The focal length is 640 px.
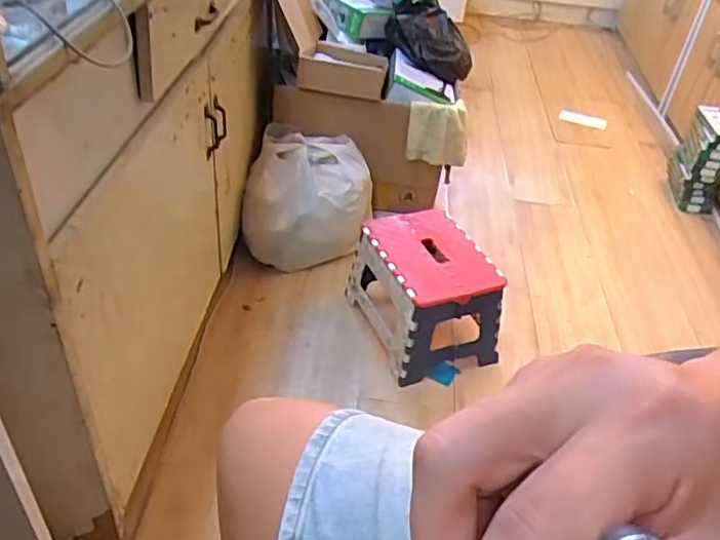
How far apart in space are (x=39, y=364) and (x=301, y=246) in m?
0.822

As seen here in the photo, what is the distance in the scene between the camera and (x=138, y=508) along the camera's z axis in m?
1.021

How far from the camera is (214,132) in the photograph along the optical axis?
1.204 meters

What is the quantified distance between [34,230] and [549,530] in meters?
0.570

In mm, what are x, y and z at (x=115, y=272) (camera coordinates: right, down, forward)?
(-311, 3, 810)

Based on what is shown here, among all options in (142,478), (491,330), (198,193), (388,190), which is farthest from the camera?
(388,190)

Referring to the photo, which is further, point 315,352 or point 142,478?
point 315,352

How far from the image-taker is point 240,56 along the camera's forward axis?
4.524ft

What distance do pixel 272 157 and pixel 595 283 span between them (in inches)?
34.47

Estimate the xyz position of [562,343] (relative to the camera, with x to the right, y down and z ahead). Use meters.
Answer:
(0.460, 0.167, 1.446)

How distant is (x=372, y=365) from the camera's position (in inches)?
50.93

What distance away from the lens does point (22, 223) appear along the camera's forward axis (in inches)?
23.12

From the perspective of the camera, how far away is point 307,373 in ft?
4.279

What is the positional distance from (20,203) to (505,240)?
1275mm

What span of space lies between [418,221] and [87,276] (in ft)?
2.581

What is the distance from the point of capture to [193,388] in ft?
4.032

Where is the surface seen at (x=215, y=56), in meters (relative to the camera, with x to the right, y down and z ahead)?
(-0.270, -0.399, 1.193)

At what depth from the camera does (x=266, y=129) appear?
1.675 meters

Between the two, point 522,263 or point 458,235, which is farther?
point 522,263

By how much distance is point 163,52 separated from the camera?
0.923 metres

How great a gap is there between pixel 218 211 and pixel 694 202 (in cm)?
137.8

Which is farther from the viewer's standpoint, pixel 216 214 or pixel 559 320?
pixel 559 320

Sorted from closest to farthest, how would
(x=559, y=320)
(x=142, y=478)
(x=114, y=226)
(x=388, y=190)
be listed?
(x=114, y=226) < (x=142, y=478) < (x=559, y=320) < (x=388, y=190)
